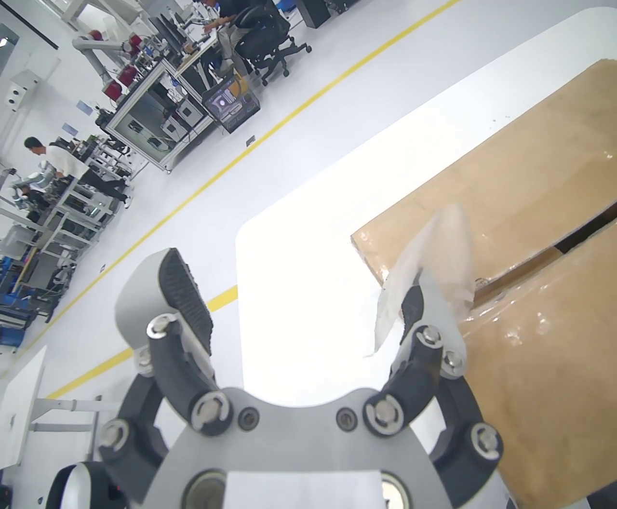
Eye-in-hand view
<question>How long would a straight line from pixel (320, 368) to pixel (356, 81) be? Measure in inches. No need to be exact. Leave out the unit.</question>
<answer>85</answer>
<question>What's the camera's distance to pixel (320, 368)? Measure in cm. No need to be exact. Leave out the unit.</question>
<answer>37</answer>
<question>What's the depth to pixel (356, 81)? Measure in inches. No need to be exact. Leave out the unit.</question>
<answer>70</answer>
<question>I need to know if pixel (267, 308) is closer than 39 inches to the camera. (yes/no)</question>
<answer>Yes</answer>
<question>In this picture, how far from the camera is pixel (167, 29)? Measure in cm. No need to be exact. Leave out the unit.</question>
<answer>218</answer>
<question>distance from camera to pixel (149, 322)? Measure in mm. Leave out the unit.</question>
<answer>83</answer>
